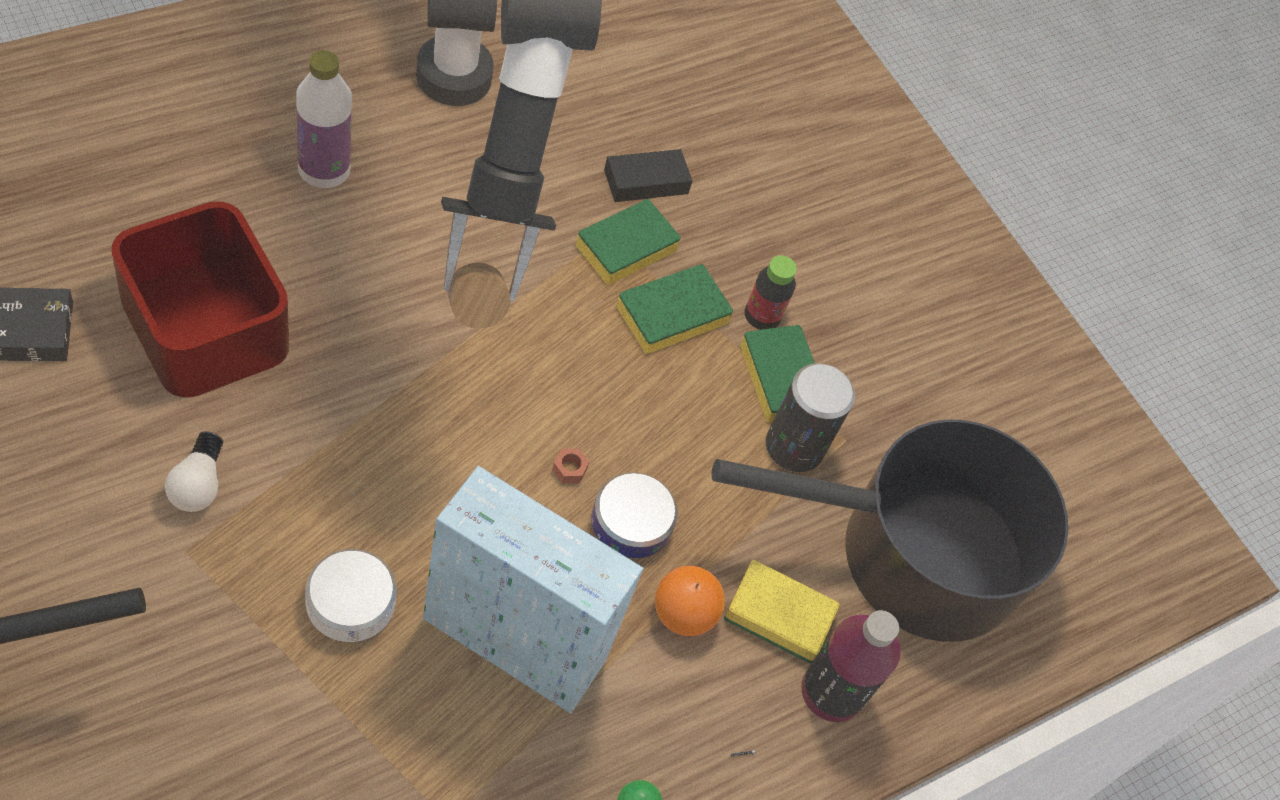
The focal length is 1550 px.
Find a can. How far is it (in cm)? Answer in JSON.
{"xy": [350, 595], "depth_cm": 145.8}
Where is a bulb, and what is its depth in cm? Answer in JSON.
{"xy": [196, 475], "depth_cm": 148.1}
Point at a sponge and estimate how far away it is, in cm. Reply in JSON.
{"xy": [627, 241], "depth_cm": 174.4}
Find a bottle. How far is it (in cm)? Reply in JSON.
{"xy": [852, 666], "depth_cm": 141.6}
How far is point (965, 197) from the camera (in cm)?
190.5
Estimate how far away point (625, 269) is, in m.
1.74
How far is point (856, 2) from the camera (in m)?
3.07
